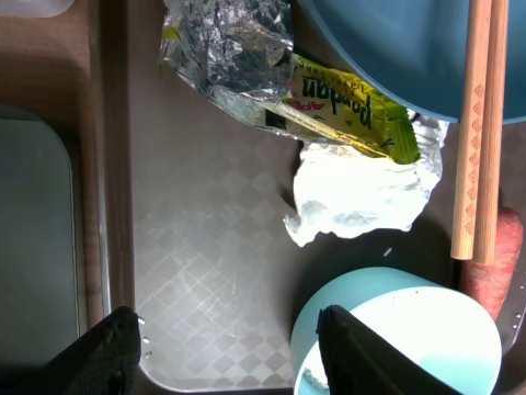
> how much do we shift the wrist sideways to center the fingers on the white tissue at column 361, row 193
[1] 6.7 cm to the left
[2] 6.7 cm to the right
2
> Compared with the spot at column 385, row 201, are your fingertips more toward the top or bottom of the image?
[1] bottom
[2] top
1
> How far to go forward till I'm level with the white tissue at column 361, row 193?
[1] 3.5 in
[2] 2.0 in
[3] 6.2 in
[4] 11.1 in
1
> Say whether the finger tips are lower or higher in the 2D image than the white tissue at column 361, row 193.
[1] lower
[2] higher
1
